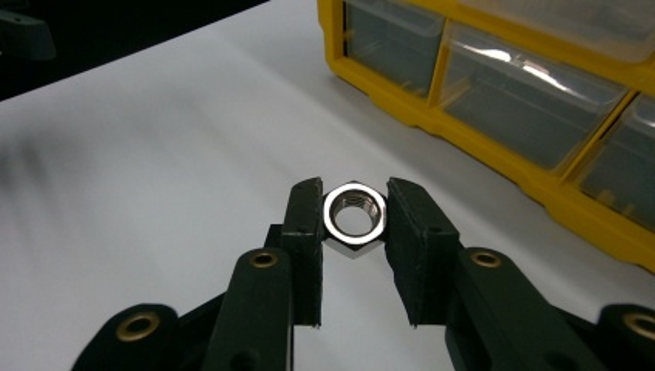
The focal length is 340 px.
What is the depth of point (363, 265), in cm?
23.7
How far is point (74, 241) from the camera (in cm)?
26.0
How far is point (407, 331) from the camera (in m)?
0.21
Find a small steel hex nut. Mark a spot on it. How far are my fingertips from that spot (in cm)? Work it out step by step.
Where the fingertips would meet: at (353, 205), depth ≈ 11.2 cm
Small steel hex nut: at (352, 195), depth ≈ 9.0 cm
Ahead = object depth - fingertip depth = 9.0 - 11.2 = -2.2 cm
Right of the fingertips ≈ -0.2 cm
Down from the fingertips ≈ -0.4 cm
Distance = sqrt(ahead^2 + right^2 + down^2) = sqrt((-2.2)^2 + (-0.2)^2 + (-0.4)^2) = 2.2 cm
